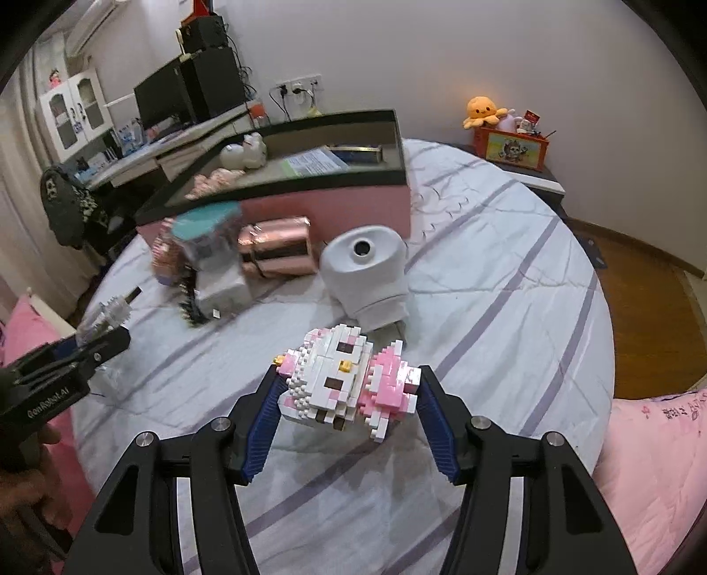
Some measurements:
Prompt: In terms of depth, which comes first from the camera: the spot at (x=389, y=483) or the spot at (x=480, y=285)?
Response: The spot at (x=389, y=483)

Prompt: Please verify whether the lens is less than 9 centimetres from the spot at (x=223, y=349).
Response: No

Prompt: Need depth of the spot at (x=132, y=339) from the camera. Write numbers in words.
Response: Eighteen centimetres

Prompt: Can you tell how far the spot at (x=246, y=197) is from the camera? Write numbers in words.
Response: Nineteen centimetres

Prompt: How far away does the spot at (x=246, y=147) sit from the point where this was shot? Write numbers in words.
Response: Thirty-two centimetres

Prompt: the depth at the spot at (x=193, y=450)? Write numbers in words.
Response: Six centimetres

